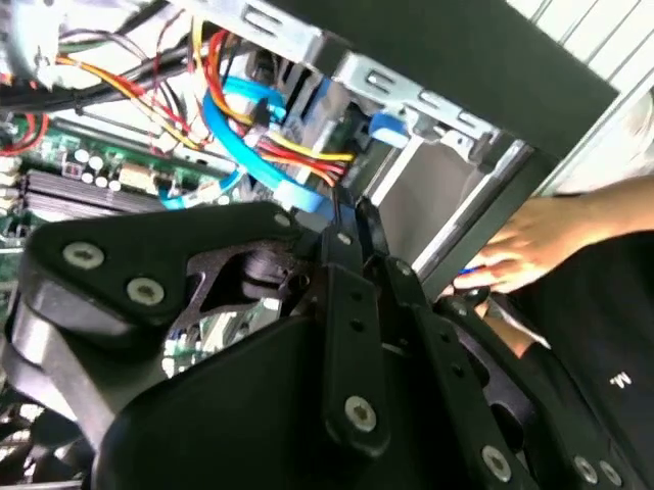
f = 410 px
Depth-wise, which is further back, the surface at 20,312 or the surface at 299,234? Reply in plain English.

The surface at 299,234 is farther.

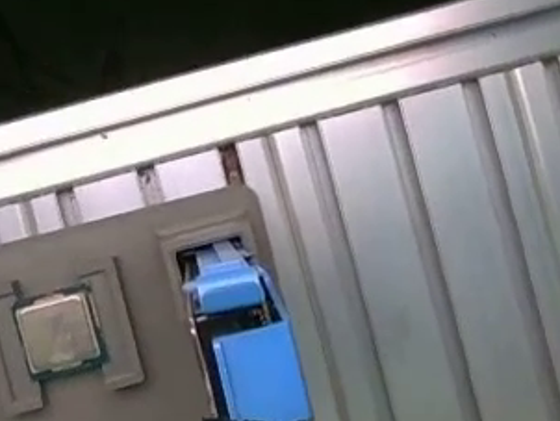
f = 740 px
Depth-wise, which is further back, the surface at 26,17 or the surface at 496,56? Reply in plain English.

The surface at 26,17 is farther.

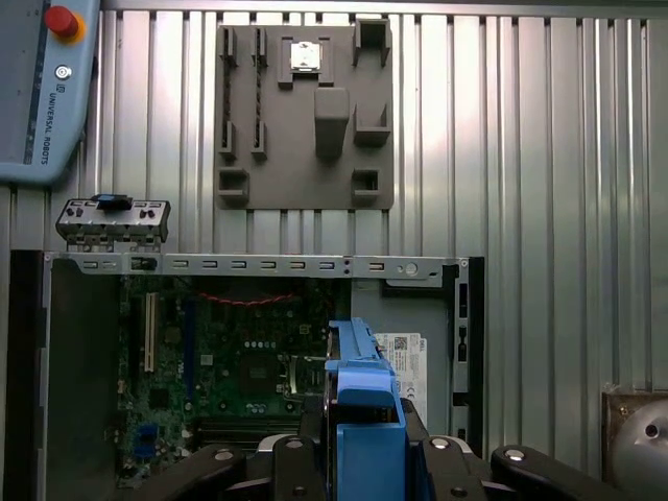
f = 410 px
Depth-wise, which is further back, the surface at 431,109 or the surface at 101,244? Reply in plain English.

The surface at 431,109 is farther.

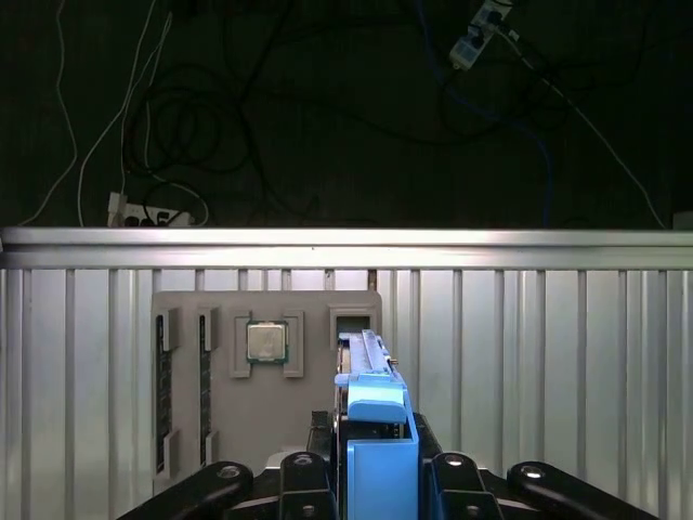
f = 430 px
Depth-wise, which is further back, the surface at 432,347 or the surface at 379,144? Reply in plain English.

The surface at 379,144 is farther.

